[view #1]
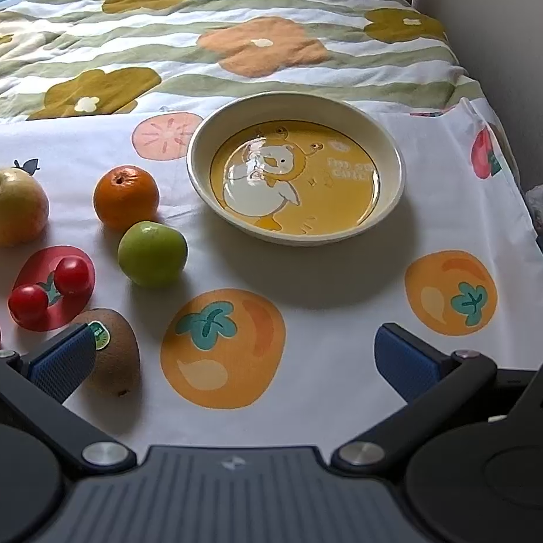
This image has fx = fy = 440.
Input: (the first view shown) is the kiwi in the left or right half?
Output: Left
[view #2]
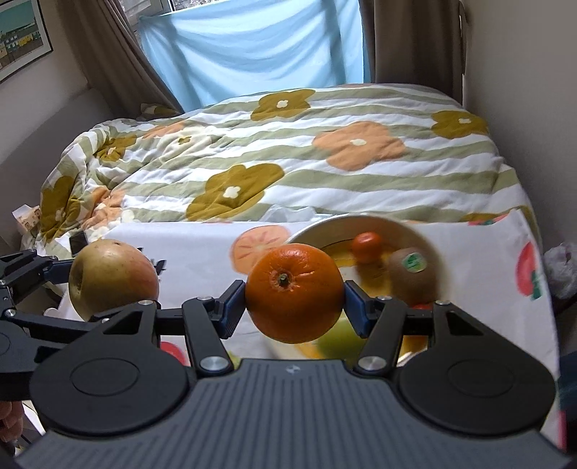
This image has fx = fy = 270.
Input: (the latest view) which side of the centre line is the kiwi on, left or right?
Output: Right
